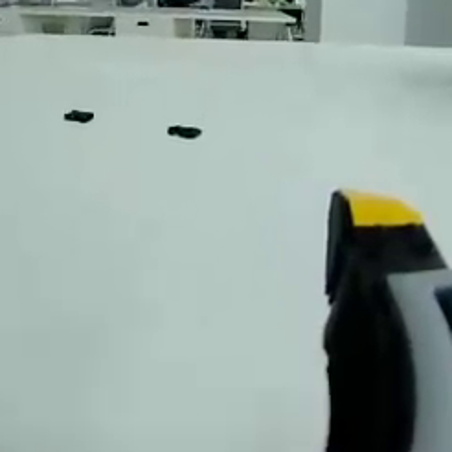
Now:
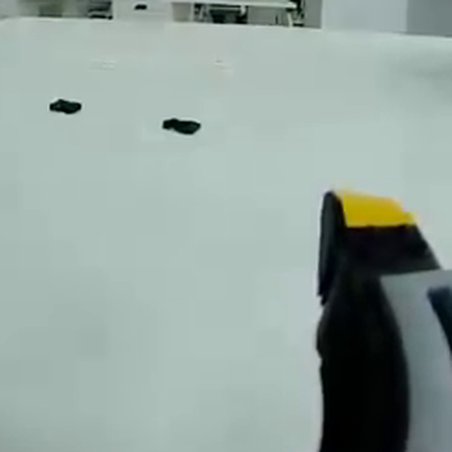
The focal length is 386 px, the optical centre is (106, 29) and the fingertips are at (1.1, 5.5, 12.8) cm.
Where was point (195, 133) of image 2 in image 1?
[196, 138]
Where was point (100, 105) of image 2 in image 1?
[104, 115]
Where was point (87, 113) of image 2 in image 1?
[94, 122]
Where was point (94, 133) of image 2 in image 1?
[98, 141]
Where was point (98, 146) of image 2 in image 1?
[101, 153]
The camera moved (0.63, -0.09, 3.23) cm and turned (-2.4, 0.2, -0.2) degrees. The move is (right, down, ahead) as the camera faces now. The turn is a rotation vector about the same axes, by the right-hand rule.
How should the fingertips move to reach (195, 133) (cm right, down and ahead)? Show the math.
Same point in image 1: (196, 138)
Lens distortion: too large to triangulate
Depth by eye ≈ 31.8 cm
Right of the camera ≈ 7.7 cm
Down from the camera ≈ 9.0 cm
Offset = (right, down, depth) - fingertips = (7.7, 9.0, 31.8) - (1.1, 5.5, 12.8) = (6.6, 3.5, 19.0) cm
Between the fingers? no
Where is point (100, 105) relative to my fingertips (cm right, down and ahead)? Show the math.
Same point in image 1: (104, 115)
Lens distortion: small
Without the rotation = (104, 115) rotated by (2.4, -0.2, 0.2) degrees = (102, 98)
Shift in y = 98 - 105 = -7 px, too small to triangulate
Depth by eye ≈ 39.4 cm
Right of the camera ≈ -0.7 cm
Down from the camera ≈ 7.9 cm
Offset = (right, down, depth) - fingertips = (-0.7, 7.9, 39.4) - (1.1, 5.5, 12.8) = (-1.8, 2.4, 26.6) cm
Between the fingers? no
